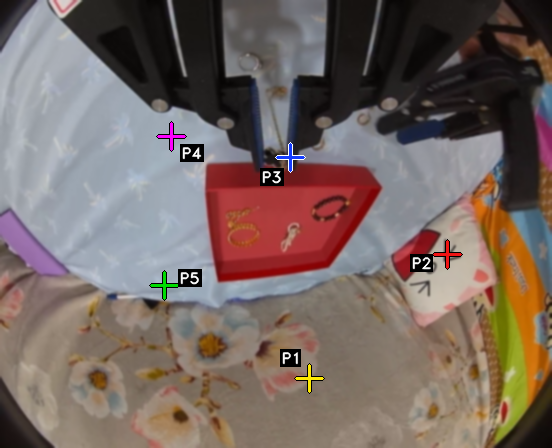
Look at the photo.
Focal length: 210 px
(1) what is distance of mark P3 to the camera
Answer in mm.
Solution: 112
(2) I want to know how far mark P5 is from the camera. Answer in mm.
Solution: 401
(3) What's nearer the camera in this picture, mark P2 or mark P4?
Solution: mark P4
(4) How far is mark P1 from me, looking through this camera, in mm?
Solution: 387
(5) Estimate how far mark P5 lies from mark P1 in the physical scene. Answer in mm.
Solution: 393
